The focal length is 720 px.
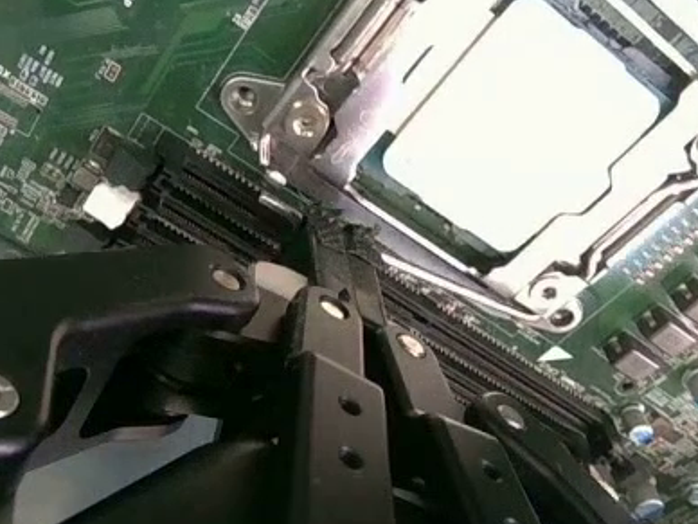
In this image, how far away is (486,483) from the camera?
91 millimetres

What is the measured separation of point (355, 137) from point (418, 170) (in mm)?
15

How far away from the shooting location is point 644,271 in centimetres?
17.4

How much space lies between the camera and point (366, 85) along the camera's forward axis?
14.0cm

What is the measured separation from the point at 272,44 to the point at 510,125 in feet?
0.161

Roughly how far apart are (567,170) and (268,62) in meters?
0.065

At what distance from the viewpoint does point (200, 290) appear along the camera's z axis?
0.339ft

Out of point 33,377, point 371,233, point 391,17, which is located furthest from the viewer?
point 371,233

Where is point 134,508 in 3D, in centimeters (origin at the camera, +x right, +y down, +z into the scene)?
(-2.1, 2.4, 6.8)

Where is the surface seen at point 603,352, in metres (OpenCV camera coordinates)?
(0.064, 0.023, 0.188)

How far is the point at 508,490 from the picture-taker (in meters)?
0.092

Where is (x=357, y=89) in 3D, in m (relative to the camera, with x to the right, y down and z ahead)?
(0.001, -0.033, 0.140)

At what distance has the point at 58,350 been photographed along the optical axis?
79 millimetres

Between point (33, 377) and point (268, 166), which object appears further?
point (268, 166)

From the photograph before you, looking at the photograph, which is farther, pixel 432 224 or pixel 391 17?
pixel 432 224

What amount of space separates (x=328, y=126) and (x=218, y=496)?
0.089 m

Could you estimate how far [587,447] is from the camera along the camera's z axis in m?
0.196

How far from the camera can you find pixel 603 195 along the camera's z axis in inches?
6.16

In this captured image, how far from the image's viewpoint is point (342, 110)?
142 millimetres

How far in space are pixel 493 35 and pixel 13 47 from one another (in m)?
0.094

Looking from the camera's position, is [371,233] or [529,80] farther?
[371,233]

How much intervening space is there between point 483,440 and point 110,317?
0.176ft

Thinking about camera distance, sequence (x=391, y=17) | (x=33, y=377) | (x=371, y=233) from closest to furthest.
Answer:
(x=33, y=377) < (x=391, y=17) < (x=371, y=233)
